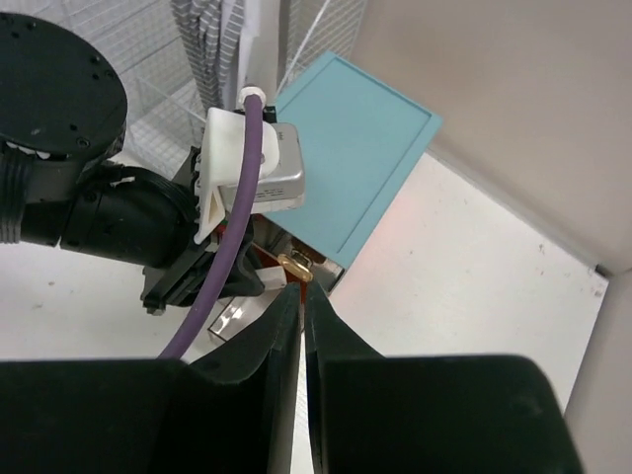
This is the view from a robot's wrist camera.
Has the teal box near (365, 148) got more than 32 inches of space between it and the camera?
No.

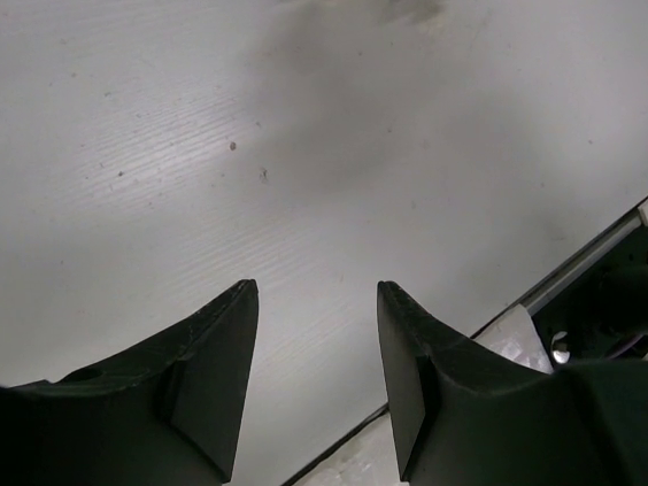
Has the bare desk near (306, 130) got more than 7 inches of space between it and the camera?
Yes.

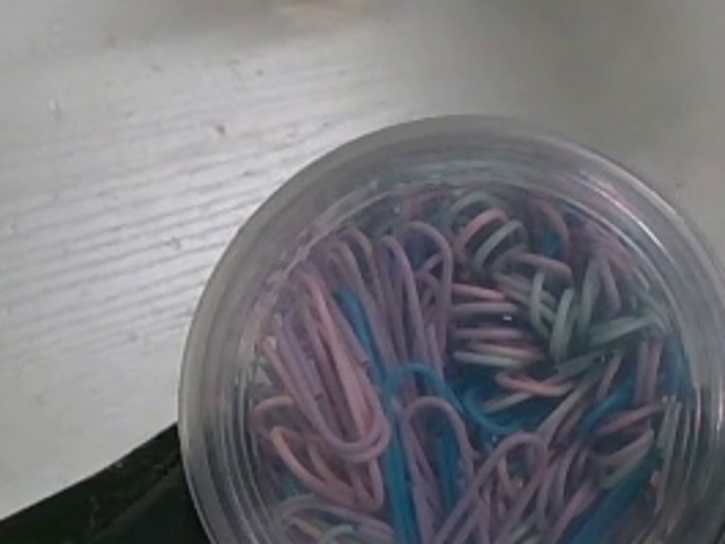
Has the spot at (674, 370) got more than 11 inches of space between it and the camera?
No.

